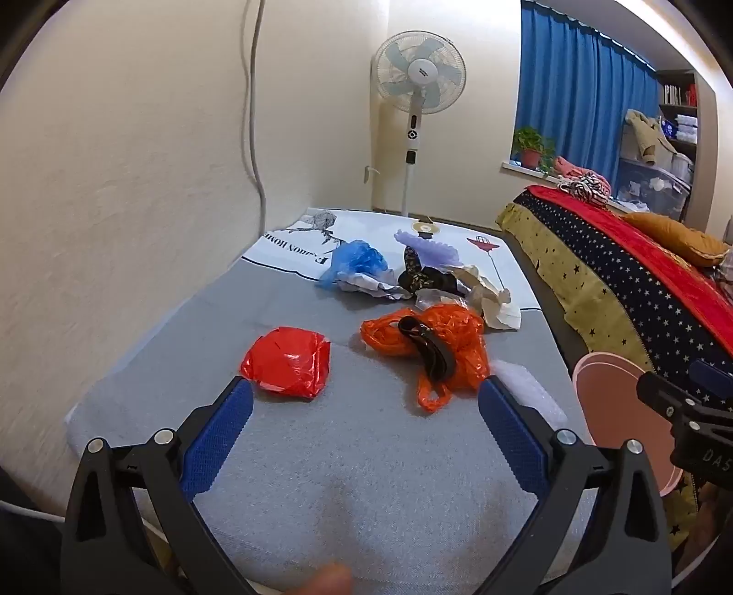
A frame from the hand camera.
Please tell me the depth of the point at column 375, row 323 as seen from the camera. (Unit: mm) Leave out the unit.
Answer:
289
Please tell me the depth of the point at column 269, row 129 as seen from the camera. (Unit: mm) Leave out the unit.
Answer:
396
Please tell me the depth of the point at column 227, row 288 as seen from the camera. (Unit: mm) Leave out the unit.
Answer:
350
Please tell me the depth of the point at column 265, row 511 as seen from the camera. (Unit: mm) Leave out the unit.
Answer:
143
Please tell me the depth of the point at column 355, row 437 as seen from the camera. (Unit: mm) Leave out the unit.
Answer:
207
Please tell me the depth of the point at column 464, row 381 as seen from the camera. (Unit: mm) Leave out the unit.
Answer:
244
